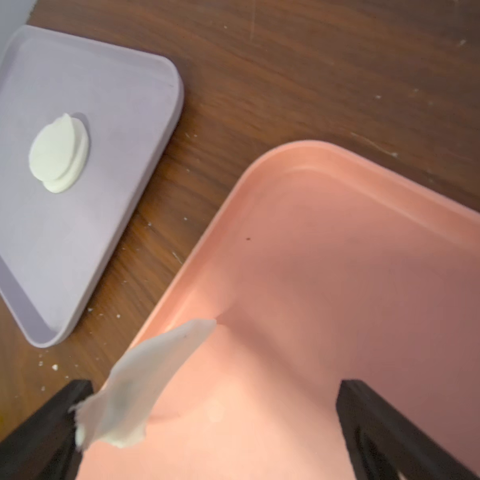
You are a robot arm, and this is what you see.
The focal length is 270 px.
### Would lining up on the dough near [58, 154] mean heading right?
No.

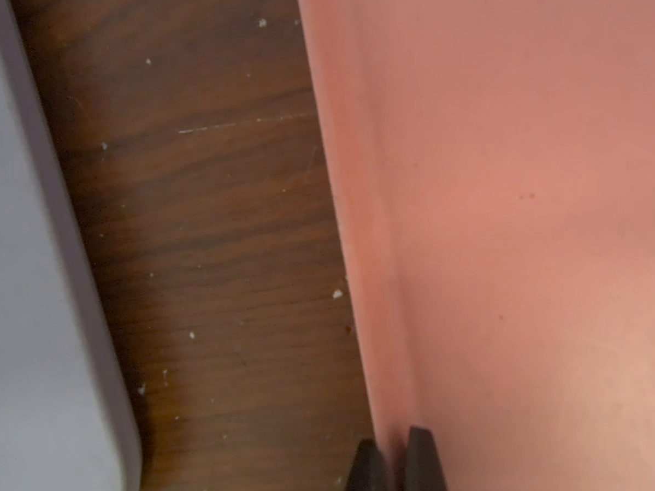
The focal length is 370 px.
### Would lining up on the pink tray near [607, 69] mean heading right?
Yes.

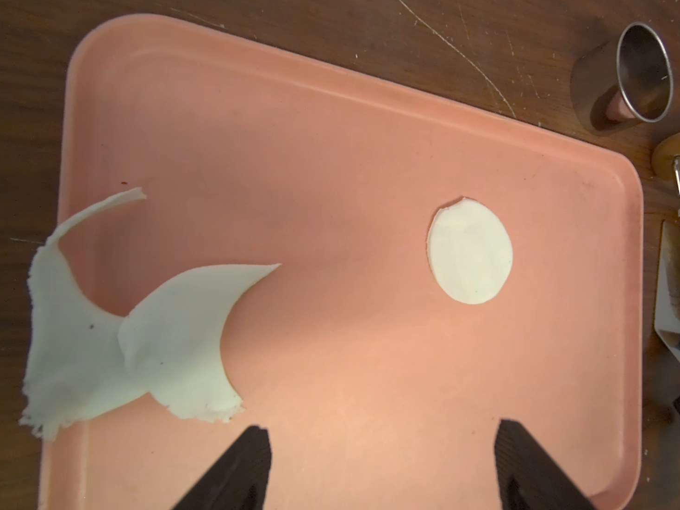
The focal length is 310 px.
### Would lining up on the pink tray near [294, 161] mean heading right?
No.

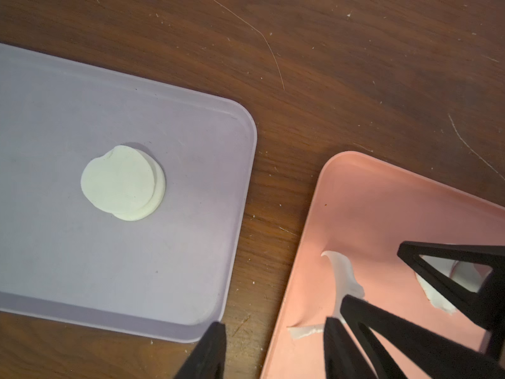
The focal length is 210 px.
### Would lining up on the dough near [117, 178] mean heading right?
No.

